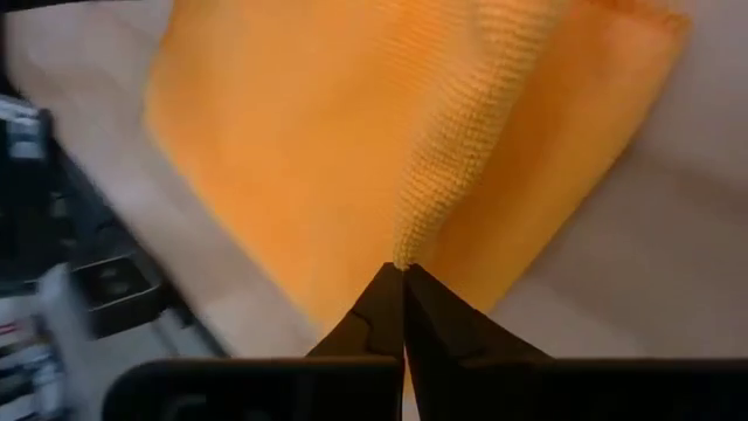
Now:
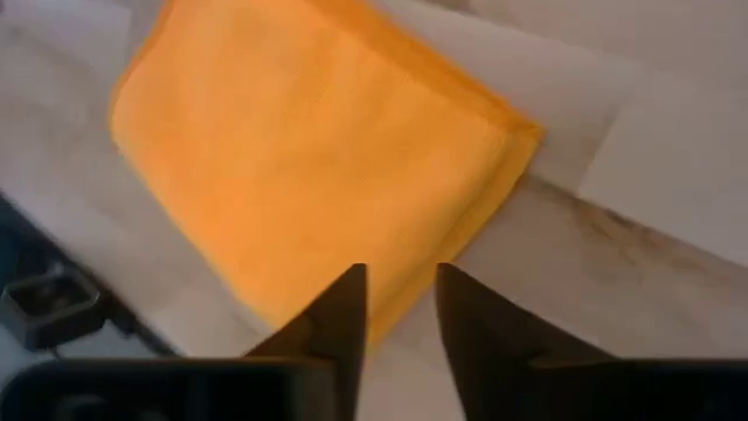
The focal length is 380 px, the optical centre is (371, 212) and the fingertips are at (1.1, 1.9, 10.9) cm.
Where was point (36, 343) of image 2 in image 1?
[98, 330]
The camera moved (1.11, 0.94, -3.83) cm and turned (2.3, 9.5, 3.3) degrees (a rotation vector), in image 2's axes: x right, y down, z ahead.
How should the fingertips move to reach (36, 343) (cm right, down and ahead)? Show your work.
Same point in image 1: (98, 330)
Lens distortion: small
Without the rotation = (98, 330) rotated by (-2.3, -9.5, -3.3) degrees = (-8, 387)
Parallax in x = -8 − 36 = -44 px
Pixels from centre = -8 − 371 = -379 px
Depth = (focal length × move right − pixels from centre × move ahead) ÷ parallax = (380 × 1.11 − (-379) × (-3.83)) ÷ (-44) = (421.8 − 1451.57) ÷ (-44) = -1029.77 ÷ (-44) = 23.4 cm
Right of the camera ≈ -20.9 cm
Down from the camera ≈ 8.2 cm
From the fingertips = (right, down, depth) − fingertips = (-20.9, 8.2, 23.4) − (1.1, 1.9, 10.9) = (-22.0, 6.3, 12.5) cm
Between the fingers? no
